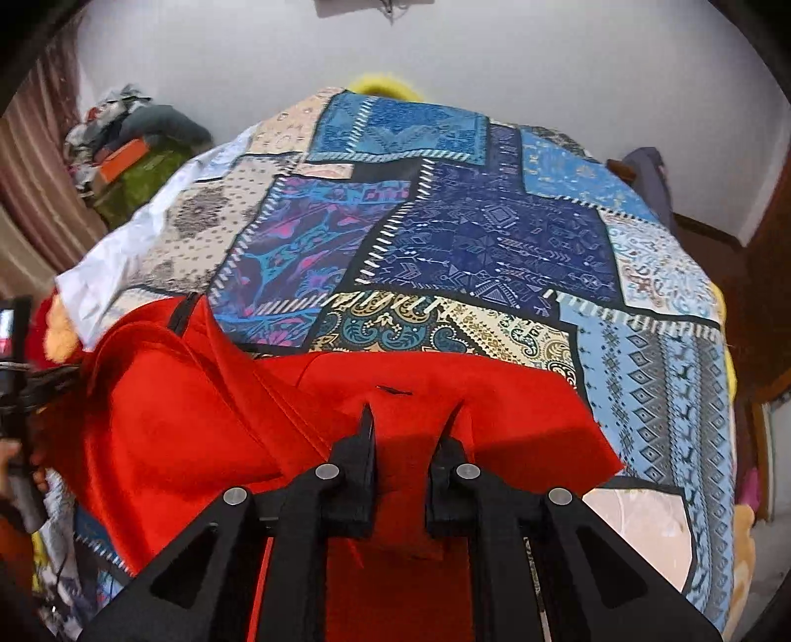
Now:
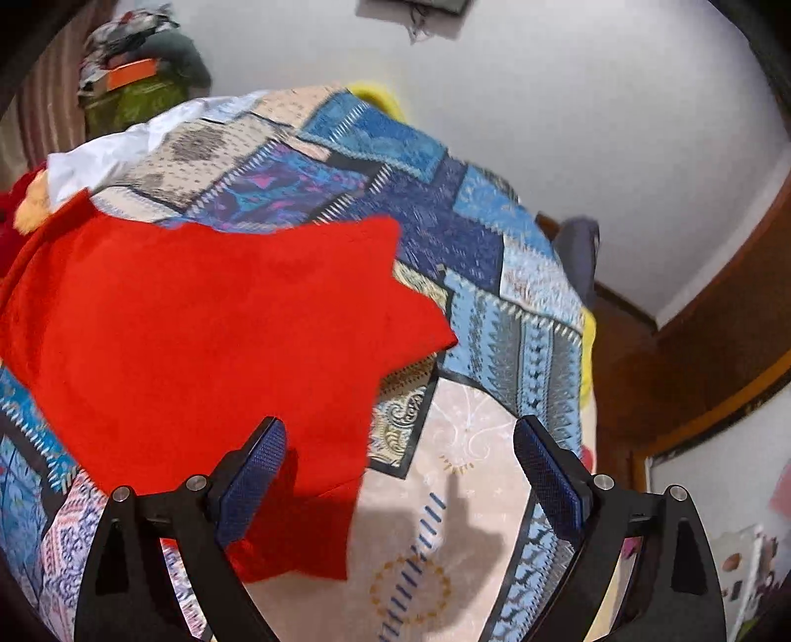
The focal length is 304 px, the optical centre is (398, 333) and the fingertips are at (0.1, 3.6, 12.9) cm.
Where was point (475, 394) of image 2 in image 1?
[631, 496]
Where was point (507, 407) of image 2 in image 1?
[663, 485]
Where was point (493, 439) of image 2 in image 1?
[656, 542]
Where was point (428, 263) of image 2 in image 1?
[531, 294]
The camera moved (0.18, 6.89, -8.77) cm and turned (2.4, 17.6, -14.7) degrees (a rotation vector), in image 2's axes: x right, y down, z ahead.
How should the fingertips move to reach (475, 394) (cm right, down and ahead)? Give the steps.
Match in image 1: (631, 496)
Lens distortion: too large to triangulate
Estimated depth ≈ 21.9 cm
Right of the camera ≈ 5.8 cm
Down from the camera ≈ 4.6 cm
Offset = (right, down, depth) − fingertips = (5.8, 4.6, 21.9) − (0.1, 3.6, 12.9) = (5.7, 1.0, 9.0) cm
Between the fingers? no
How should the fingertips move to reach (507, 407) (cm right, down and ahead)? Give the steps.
Match in image 1: (663, 485)
Lens distortion: too large to triangulate
Estimated depth ≈ 23.3 cm
Right of the camera ≈ 8.9 cm
Down from the camera ≈ 6.1 cm
Offset = (right, down, depth) − fingertips = (8.9, 6.1, 23.3) − (0.1, 3.6, 12.9) = (8.8, 2.5, 10.4) cm
Between the fingers? no
